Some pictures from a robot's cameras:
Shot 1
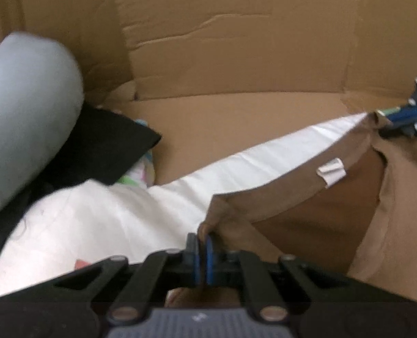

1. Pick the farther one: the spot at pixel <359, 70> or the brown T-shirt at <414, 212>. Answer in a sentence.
Of the spot at pixel <359, 70> and the brown T-shirt at <414, 212>, the one sitting further away is the spot at pixel <359, 70>.
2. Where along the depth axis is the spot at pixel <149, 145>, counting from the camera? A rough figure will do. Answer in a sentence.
The range from the camera to the spot at pixel <149, 145> is 241 millimeters.
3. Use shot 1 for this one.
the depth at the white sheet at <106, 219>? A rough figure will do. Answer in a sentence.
The white sheet at <106, 219> sits 144 millimeters from the camera.
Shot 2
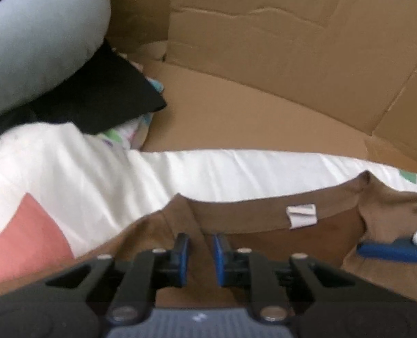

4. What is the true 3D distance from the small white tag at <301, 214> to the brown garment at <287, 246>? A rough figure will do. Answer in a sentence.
The distance separating the small white tag at <301, 214> and the brown garment at <287, 246> is roughly 29 millimeters.
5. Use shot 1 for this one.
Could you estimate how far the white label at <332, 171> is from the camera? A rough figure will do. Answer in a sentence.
Seen from the camera, the white label at <332, 171> lies at a depth of 203 millimeters.
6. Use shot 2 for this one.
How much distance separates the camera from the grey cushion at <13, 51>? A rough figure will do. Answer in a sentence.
From the lens, the grey cushion at <13, 51> is about 113 millimeters away.
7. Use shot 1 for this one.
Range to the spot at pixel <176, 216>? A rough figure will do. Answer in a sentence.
Measured from the camera, the spot at pixel <176, 216> is 181 millimeters away.
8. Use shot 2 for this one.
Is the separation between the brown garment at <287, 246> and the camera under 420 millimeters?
yep
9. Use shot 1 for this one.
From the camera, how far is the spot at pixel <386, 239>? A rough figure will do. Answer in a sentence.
The depth of the spot at pixel <386, 239> is 164 millimeters.
